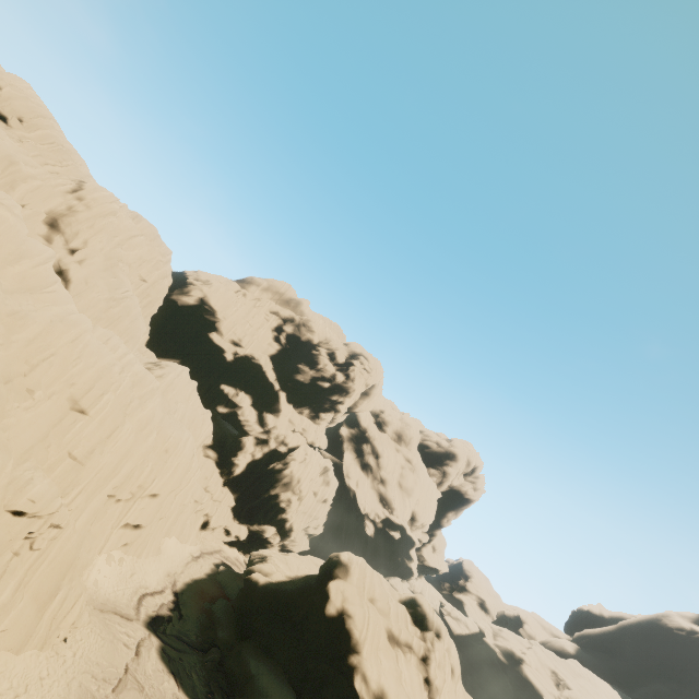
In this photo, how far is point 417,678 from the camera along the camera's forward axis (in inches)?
999

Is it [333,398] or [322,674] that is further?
[333,398]

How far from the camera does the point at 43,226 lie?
32.0 metres

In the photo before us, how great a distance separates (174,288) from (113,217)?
62.7 feet

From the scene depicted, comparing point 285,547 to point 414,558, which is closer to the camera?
point 285,547

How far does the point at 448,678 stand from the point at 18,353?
36.4 m

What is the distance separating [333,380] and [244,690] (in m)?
40.8

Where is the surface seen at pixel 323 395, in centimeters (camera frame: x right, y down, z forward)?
(-437, 791, 5956)

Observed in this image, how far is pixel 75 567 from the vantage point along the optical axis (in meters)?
20.8

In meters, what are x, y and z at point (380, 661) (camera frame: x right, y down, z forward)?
(2.21, 22.11, 24.78)

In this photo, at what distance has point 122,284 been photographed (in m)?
37.0

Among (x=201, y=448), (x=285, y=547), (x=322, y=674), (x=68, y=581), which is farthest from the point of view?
(x=285, y=547)

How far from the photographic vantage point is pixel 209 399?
174 ft

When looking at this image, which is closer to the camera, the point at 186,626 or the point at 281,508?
the point at 186,626

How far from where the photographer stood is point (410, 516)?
72375mm

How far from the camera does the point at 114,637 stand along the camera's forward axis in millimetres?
21406

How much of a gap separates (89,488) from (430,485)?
2789 inches

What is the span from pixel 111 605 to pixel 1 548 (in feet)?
38.8

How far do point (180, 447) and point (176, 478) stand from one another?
2871 millimetres

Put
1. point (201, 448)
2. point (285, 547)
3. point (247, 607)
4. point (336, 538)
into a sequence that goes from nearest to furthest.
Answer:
point (247, 607) → point (201, 448) → point (285, 547) → point (336, 538)

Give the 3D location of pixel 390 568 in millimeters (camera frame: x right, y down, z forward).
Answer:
(7196, 38475, 61406)

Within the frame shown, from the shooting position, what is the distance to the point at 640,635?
69250 millimetres

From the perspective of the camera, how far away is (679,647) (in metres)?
63.1
